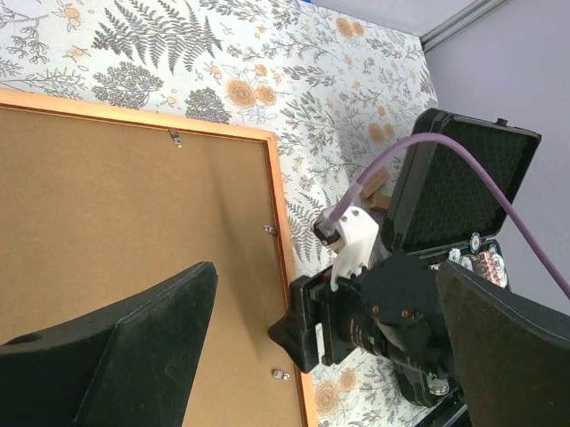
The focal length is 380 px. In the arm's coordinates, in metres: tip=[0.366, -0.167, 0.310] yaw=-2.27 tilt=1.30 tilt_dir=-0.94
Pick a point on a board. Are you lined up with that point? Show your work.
Board: at (97, 208)
Where the gripper would land if lowered vertically: (131, 315)
Gap right in the image ≈ -0.046 m
Gap up in the image ≈ 0.097 m
Image right, in the arm's axes = (cos(yaw), sin(yaw)) = (cos(-2.27), sin(-2.27)) = (-0.644, -0.765)
Image up, in the arm's axes = (-sin(yaw), cos(yaw)) = (0.765, -0.644)
Move = gap right * image right + gap up * image up = -0.046 * (-0.644, -0.765) + 0.097 * (0.765, -0.644) = (0.104, -0.027) m
Goal = tip + move = (0.366, -0.167) + (0.104, -0.027) = (0.470, -0.194) m
Length of the move = sqrt(0.104^2 + (-0.027)^2) = 0.107 m
Lined up (within 0.02 m)? 0.107 >= 0.02, so no
